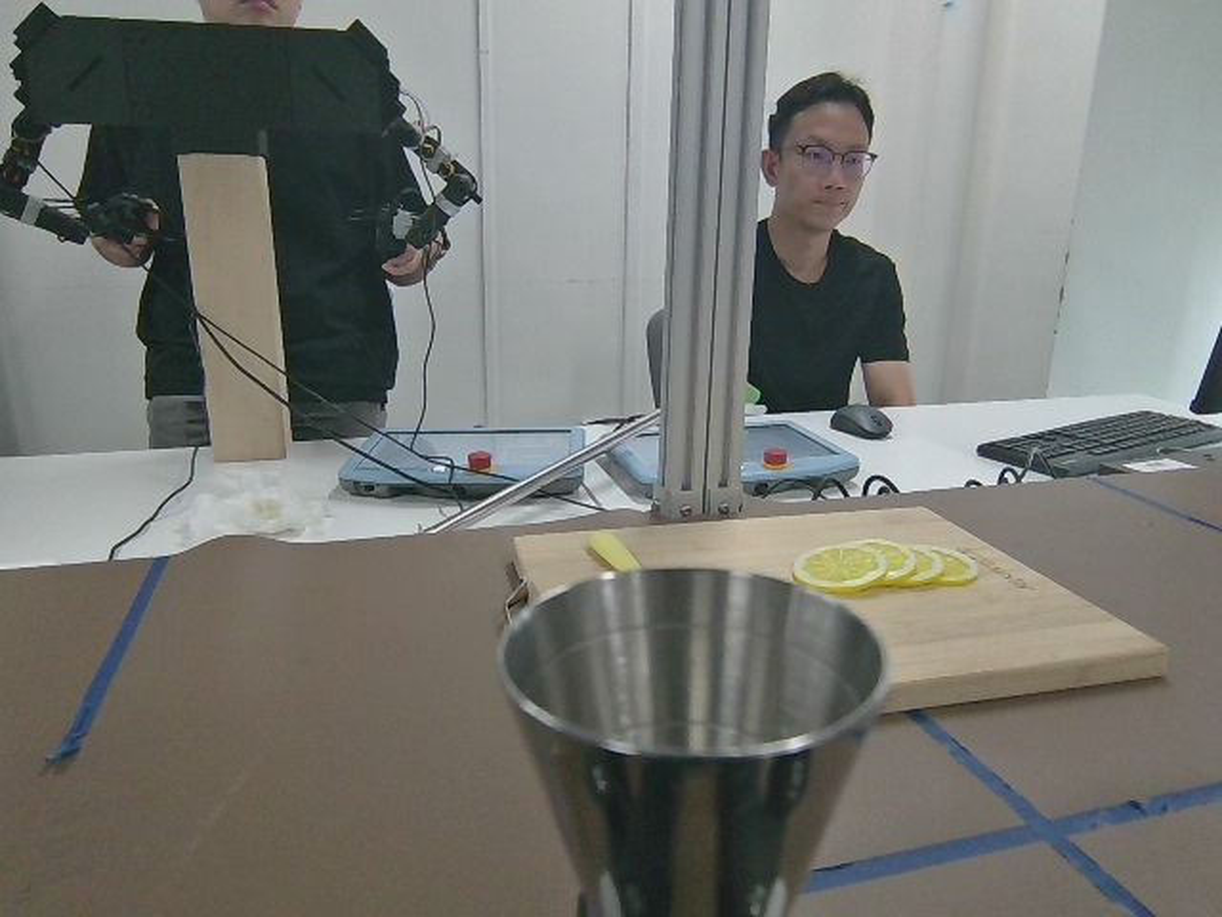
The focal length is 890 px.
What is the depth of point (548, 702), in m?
0.120
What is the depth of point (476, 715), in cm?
44.4
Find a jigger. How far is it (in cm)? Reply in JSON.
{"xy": [697, 705], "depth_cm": 12.8}
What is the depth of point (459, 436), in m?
1.217
